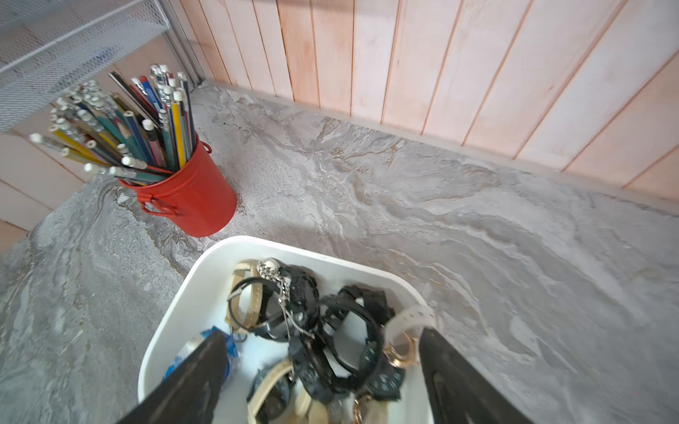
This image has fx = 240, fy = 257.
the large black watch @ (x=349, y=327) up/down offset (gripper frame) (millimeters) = down 135
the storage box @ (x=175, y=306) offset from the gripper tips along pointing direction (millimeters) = 110
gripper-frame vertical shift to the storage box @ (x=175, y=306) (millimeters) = down 102
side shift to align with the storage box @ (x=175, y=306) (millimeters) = left 153
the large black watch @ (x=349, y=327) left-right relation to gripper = right
